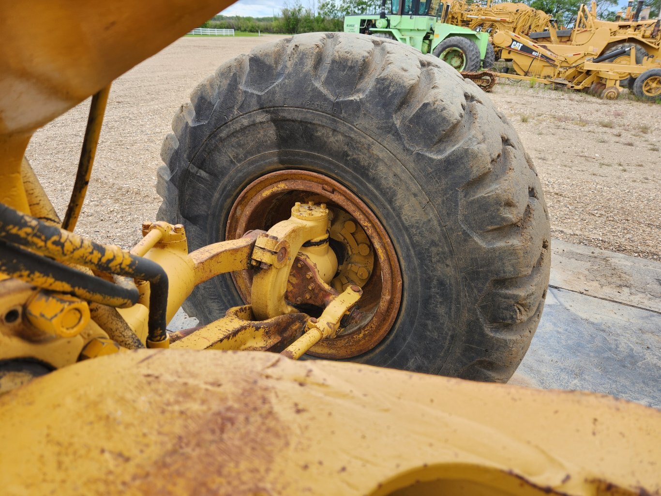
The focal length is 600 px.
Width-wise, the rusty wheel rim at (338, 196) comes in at 0.7 metres.
